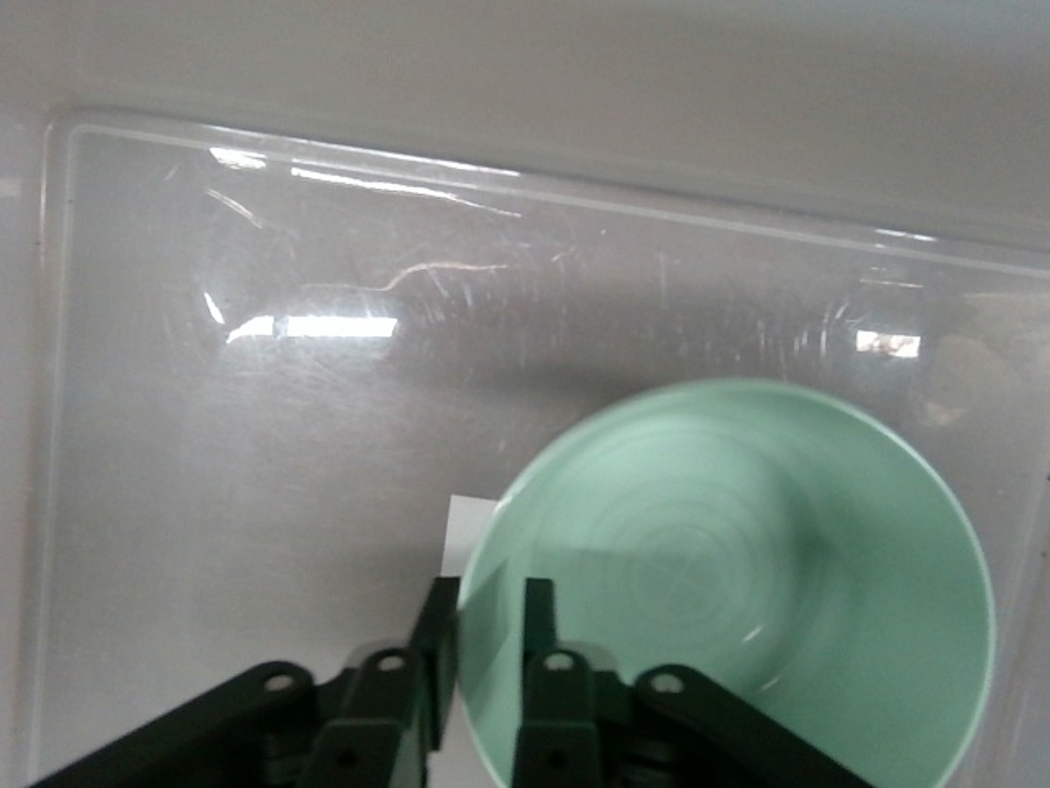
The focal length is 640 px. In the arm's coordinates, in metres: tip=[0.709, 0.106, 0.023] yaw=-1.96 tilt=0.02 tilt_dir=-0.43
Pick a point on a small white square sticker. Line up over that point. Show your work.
Small white square sticker: at (466, 522)
Going straight down, the gripper lands at: (490, 641)
Offset right in the image: about -0.007 m
Offset up in the image: about 0.026 m
Image right, in the arm's axes = (cos(yaw), sin(yaw)) = (cos(-1.96), sin(-1.96)) = (-0.379, -0.925)
Image up, in the arm's axes = (-sin(yaw), cos(yaw)) = (0.925, -0.379)
Move = offset right * image right + offset up * image up = -0.007 * (-0.379, -0.925) + 0.026 * (0.925, -0.379) = (0.027, -0.003) m
Goal = tip + move = (0.709, 0.106) + (0.027, -0.003) = (0.736, 0.103) m
Distance to move = sqrt(0.027^2 + (-0.003)^2) = 0.027 m
Lined up to begin with (within 0.02 m)? 0.027 >= 0.02, so no
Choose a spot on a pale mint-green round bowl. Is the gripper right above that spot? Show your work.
Pale mint-green round bowl: at (739, 575)
Going straight down, the gripper lands at: (490, 641)
Offset right in the image: about 0.072 m
Offset up in the image: about 0.009 m
Image right, in the arm's axes = (cos(yaw), sin(yaw)) = (cos(-1.96), sin(-1.96)) = (-0.379, -0.925)
Image up, in the arm's axes = (-sin(yaw), cos(yaw)) = (0.925, -0.379)
Move = offset right * image right + offset up * image up = 0.072 * (-0.379, -0.925) + 0.009 * (0.925, -0.379) = (-0.019, -0.070) m
Goal = tip + move = (0.709, 0.106) + (-0.019, -0.070) = (0.690, 0.036) m
Distance to move = sqrt((-0.019)^2 + (-0.070)^2) = 0.073 m
Lined up (within 0.02 m)? 0.073 >= 0.02, so no
